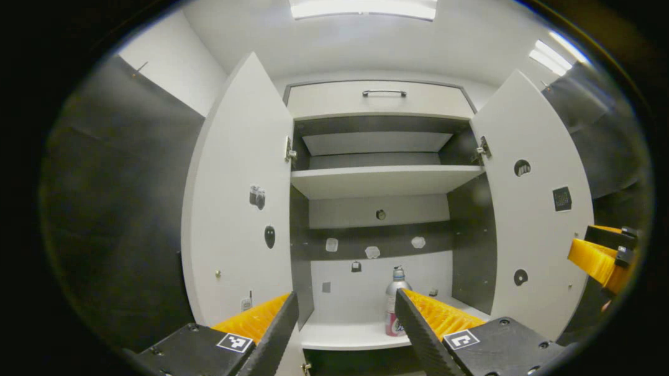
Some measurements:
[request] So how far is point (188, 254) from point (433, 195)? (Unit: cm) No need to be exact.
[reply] It comes to 69 cm.
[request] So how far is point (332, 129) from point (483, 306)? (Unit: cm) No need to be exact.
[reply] It comes to 69 cm.
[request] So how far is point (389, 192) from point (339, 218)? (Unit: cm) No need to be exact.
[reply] It comes to 19 cm.
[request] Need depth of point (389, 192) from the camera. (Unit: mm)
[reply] Maybe 599 mm.
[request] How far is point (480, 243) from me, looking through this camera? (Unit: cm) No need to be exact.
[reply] Looks like 40 cm.
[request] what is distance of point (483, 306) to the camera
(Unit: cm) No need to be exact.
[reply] Estimated at 32 cm.
